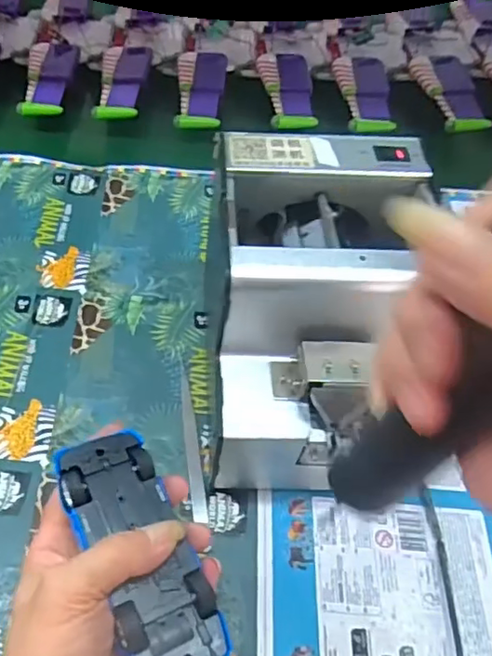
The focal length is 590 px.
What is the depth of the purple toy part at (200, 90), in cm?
60.1
